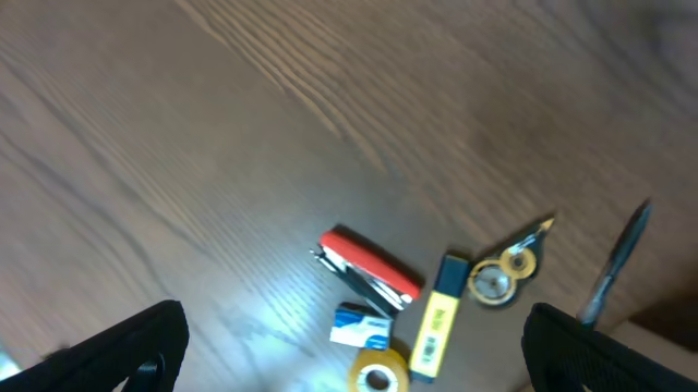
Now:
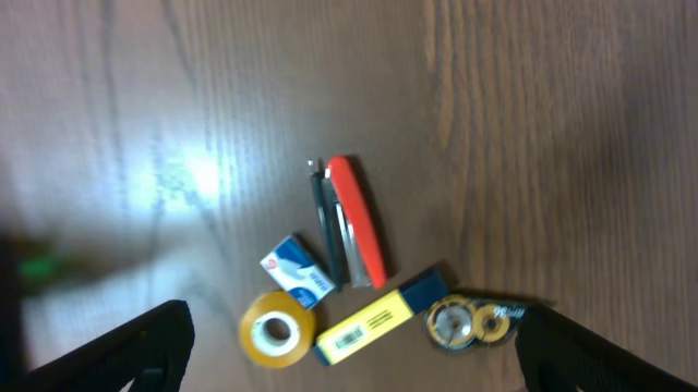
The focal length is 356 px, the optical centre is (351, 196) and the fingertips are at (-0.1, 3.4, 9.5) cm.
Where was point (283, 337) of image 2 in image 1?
[384, 382]
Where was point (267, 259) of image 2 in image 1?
[333, 333]
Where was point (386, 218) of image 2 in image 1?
[387, 246]
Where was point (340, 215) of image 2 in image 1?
[354, 268]
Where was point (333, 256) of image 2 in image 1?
[372, 300]
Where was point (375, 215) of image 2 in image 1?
[378, 251]
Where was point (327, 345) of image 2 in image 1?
[418, 366]
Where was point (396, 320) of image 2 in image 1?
[449, 311]
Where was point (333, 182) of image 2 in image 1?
[332, 251]
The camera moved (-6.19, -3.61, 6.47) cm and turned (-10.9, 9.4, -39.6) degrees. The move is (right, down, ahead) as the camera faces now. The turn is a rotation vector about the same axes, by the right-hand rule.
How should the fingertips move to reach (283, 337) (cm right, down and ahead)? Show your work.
In image 1: (384, 382)
Lens distortion: small
With the camera's turn undone = (384, 382) rotated by (10.9, -9.4, 39.6) degrees = (231, 272)
Shift in y = 272 - 337 = -65 px
Pixels from centre = 272 - 196 = 76 px
Depth = (focal length * move down - pixels from centre * move ahead) / shift = (356 * (-3.61) - 76 * 6.47) / (-65) = (-1285.16 - 491.72) / (-65) = -1776.88 / (-65) = 27.3 cm
Right of the camera = (x - centre x) * depth / focal length = (283 - 351) * 27.3 / 356 = -5.2 cm
Down from the camera = (y - centre y) * depth / focal length = (337 - 196) * 27.3 / 356 = 10.8 cm
Offset = (right, down, depth) - fingertips = (-5.2, 10.8, 27.3) - (-0.1, 3.4, 9.5) = (-5.1, 7.4, 17.8) cm
Between the fingers? no
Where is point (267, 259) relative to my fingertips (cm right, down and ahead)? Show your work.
In image 1: (333, 333)
Lens distortion: small
With the camera's turn undone = (333, 333) rotated by (10.9, -9.4, 39.6) degrees = (219, 207)
Shift in y = 207 - 259 = -52 px
Pixels from centre = 207 - 196 = 11 px
Depth = (focal length * move down - pixels from centre * move ahead) / shift = (356 * (-3.61) - 11 * 6.47) / (-52) = (-1285.16 - 71.17) / (-52) = -1356.33 / (-52) = 26.1 cm
Right of the camera = (x - centre x) * depth / focal length = (267 - 351) * 26.1 / 356 = -6.2 cm
Down from the camera = (y - centre y) * depth / focal length = (259 - 196) * 26.1 / 356 = 4.6 cm
Offset = (right, down, depth) - fingertips = (-6.2, 4.6, 26.1) - (-0.1, 3.4, 9.5) = (-6.1, 1.2, 16.6) cm
Between the fingers? no
